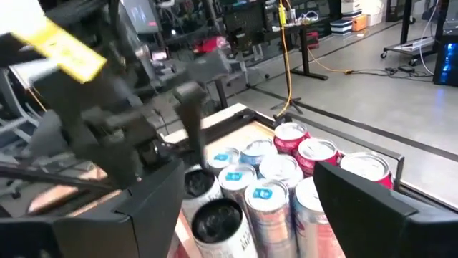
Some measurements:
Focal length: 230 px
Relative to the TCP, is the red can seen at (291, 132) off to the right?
Yes.
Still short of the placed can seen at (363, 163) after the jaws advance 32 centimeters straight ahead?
No.
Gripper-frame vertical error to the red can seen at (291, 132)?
In the gripper's own frame, the vertical correction needed to align with the red can seen at (291, 132) is 90 millimeters down.
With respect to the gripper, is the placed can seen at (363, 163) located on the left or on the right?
My answer: right.
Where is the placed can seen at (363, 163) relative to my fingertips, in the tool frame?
Move the gripper 155 millimeters right, 90 millimeters down and 166 millimeters forward.
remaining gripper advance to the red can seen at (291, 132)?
Around 273 millimeters to go.
